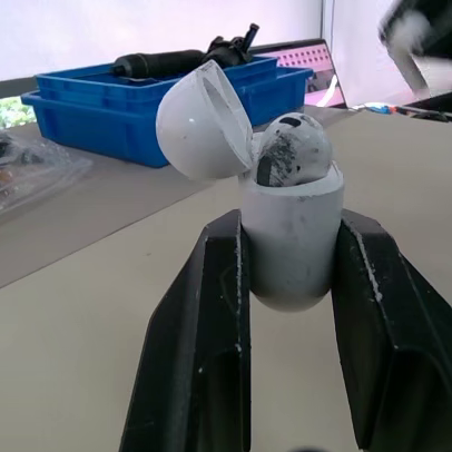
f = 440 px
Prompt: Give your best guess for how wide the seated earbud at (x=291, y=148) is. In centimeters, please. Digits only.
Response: 1.3

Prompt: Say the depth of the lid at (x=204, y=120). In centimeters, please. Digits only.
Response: 7.3

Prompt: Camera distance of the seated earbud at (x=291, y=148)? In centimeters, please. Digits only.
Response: 7.8

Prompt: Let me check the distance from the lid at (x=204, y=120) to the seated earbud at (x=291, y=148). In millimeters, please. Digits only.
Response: 16

